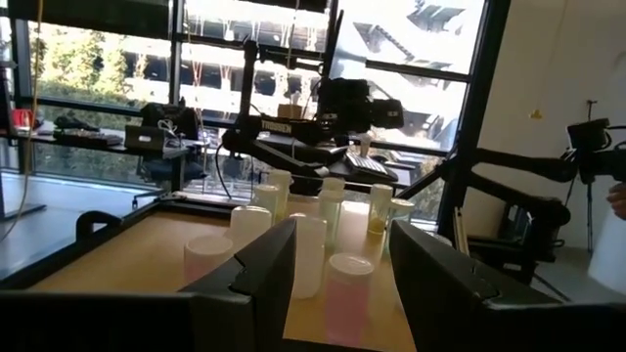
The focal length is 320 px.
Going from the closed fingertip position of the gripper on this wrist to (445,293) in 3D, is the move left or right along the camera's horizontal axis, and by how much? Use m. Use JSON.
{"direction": "right", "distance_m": 0.018}

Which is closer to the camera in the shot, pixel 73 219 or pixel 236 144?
pixel 236 144

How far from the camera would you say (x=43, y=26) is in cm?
303.6

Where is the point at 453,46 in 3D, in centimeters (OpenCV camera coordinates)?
(123.4, -119.3, 282.4)

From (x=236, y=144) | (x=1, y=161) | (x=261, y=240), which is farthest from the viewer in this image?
(x=1, y=161)

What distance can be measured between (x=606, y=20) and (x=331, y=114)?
10.353ft

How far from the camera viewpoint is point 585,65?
8.490 ft

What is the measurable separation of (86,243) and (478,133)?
32.32 inches

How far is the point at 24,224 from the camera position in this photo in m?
2.458

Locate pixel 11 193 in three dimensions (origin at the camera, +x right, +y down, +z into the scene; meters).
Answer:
(-2.918, 0.134, 2.998)

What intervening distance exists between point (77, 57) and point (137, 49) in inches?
24.03

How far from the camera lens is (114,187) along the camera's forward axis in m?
3.494

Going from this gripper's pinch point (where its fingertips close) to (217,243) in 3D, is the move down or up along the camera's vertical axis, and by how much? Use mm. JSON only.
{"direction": "down", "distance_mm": 19}

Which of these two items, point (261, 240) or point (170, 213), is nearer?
point (261, 240)

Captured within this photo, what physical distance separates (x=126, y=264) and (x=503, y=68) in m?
3.020

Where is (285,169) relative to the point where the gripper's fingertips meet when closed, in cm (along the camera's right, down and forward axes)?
(-8.8, -4.3, 68.8)

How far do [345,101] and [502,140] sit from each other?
104.11 inches

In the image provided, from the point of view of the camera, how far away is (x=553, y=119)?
8.810 feet

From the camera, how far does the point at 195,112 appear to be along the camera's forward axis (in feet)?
9.295

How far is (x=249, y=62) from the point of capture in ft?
3.932

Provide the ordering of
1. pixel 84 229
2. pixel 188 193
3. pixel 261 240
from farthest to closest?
pixel 188 193, pixel 84 229, pixel 261 240

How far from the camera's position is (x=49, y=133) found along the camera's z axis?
6.597ft

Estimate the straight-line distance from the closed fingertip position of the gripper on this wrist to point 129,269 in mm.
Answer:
520

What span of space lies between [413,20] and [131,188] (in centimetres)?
334.6

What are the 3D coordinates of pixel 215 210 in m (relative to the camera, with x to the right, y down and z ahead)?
(-0.256, 0.081, 0.807)

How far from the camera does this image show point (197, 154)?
8.543 ft

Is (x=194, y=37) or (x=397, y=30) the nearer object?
(x=397, y=30)
